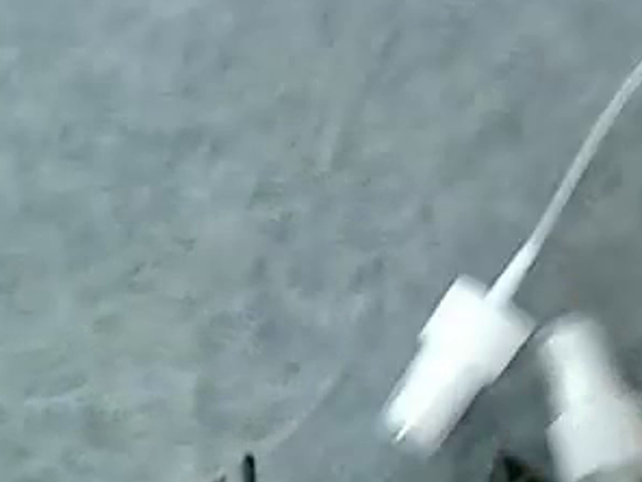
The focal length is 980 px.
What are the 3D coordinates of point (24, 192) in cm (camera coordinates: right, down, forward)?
(-8.0, -1.3, 27.4)

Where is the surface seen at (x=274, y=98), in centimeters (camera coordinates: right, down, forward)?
(-1.3, -4.0, 28.4)

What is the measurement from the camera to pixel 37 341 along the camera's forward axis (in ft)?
0.823

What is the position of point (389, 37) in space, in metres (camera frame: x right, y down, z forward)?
(0.020, -0.059, 0.290)

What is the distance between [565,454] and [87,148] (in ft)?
0.508

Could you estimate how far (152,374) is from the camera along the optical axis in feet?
0.797

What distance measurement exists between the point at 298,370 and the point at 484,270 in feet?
0.179

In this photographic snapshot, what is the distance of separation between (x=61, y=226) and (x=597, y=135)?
14.6 centimetres

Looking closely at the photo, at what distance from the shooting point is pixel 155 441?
235 millimetres

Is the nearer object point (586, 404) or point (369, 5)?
point (586, 404)

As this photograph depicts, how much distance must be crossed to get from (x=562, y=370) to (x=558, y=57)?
0.336 feet

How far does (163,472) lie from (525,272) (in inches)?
4.05

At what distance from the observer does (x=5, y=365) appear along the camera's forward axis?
0.249 meters

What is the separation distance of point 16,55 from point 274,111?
0.261ft

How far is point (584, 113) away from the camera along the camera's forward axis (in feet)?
0.890

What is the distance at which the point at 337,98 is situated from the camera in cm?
28.2

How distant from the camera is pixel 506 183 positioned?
0.863 feet

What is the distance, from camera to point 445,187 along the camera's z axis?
264mm

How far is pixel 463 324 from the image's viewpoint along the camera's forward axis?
0.736ft
